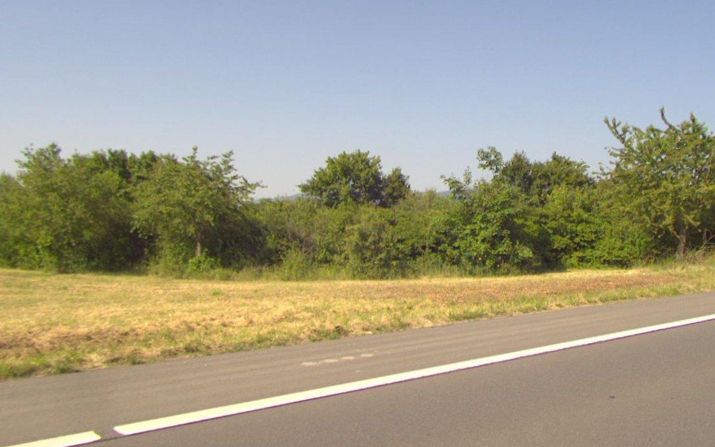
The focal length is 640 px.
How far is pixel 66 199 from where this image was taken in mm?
35125

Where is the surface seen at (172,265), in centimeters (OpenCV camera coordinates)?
(-938, 207, 3321)

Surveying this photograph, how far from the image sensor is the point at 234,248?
117ft

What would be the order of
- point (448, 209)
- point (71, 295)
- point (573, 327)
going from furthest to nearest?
point (448, 209)
point (71, 295)
point (573, 327)

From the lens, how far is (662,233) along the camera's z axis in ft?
127

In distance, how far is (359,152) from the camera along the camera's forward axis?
57.6 m

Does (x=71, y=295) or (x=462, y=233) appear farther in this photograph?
(x=462, y=233)

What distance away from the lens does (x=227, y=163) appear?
1412 inches

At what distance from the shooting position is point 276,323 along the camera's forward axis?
35.6ft

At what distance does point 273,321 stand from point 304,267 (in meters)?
21.6

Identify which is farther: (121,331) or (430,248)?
(430,248)

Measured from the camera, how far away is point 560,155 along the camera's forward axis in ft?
195

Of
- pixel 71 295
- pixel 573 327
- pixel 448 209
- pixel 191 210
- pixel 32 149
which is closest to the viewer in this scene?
pixel 573 327

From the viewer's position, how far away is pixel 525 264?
1342 inches

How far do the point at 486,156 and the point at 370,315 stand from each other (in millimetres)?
24604

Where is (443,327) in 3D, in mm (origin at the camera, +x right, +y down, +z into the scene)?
(1371, 1565, 10052)

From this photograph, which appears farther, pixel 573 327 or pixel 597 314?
pixel 597 314

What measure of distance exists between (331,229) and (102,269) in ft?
45.6

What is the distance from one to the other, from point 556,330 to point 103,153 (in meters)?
59.0

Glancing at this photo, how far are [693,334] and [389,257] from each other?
24220mm

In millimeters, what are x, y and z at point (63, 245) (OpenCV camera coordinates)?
(-17410, 1261, 38902)

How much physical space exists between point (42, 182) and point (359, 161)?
30.2m

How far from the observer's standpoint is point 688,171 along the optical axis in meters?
34.1
